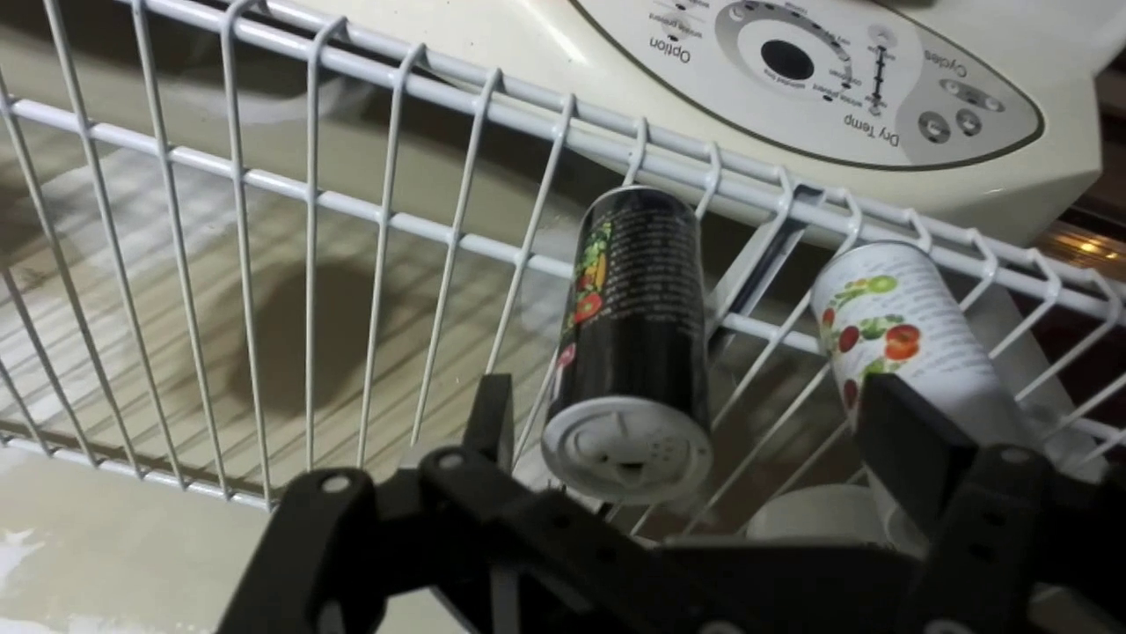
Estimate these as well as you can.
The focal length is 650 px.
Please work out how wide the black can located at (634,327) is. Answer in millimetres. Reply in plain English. The span of the black can located at (634,327) from edge to edge is 38 mm.
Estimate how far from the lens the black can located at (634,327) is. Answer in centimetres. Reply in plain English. From the viewpoint of this photo, the black can located at (634,327) is 15.7 cm away.
